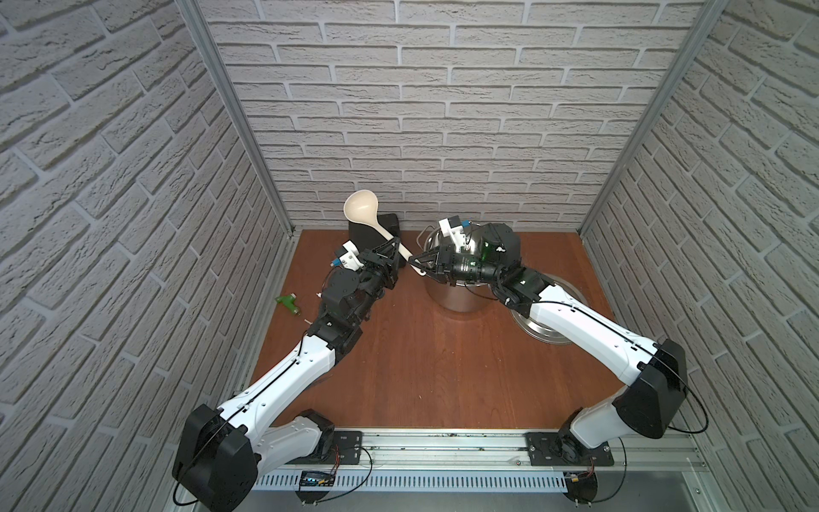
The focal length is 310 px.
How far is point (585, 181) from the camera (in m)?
1.097
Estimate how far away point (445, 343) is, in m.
0.935
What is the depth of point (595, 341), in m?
0.477
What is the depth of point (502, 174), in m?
1.080
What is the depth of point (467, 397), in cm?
83.7
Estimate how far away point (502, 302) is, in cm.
57.1
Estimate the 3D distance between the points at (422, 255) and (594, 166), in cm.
77.2
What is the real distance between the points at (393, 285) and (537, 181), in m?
0.714
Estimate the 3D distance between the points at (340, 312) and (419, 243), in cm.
47.1
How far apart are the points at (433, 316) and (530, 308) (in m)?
0.476
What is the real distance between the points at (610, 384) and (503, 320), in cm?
33.0
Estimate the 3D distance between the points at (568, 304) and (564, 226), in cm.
84.7
